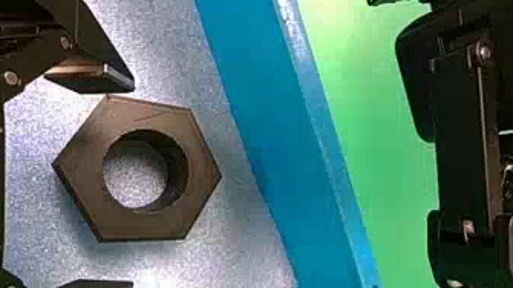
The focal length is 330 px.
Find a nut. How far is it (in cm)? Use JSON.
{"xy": [196, 173], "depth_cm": 22.0}
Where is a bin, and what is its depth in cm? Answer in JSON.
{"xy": [316, 153], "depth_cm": 23.5}
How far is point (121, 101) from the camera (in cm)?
19.6
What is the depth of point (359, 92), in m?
0.382
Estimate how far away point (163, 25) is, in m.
0.251
